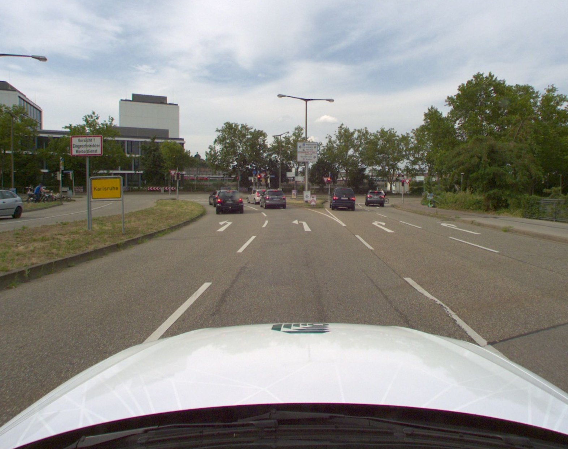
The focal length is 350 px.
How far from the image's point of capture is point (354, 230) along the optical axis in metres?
13.1

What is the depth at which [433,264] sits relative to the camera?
7.23m

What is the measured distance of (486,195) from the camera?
75.2 feet

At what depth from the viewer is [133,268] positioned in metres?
7.11

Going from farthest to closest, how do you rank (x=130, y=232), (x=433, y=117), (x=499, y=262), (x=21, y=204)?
(x=433, y=117)
(x=21, y=204)
(x=130, y=232)
(x=499, y=262)

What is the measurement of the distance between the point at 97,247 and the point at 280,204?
64.0 ft

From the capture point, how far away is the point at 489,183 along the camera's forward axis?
22.3 metres

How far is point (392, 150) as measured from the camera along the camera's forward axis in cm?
7420

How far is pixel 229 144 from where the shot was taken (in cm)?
6242

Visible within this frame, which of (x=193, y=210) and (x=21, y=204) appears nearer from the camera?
(x=21, y=204)

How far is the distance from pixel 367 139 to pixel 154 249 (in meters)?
68.2

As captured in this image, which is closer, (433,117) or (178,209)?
(178,209)

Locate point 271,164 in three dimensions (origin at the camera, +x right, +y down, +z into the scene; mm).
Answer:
(-2478, -11609, 67553)

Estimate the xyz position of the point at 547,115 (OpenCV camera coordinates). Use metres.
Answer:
(44.00, -17.85, 55.44)

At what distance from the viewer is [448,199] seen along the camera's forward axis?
102 ft

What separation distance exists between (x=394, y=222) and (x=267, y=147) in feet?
160

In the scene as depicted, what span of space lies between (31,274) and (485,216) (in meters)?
20.0

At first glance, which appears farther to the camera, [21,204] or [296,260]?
[21,204]

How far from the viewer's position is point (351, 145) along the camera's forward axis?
7075 cm

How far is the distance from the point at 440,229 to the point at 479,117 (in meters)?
48.2

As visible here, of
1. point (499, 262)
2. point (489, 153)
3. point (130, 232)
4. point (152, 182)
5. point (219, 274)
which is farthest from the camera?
point (152, 182)

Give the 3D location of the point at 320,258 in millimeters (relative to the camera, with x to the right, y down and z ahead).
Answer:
(814, 730, 7776)

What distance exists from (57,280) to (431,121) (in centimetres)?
6260
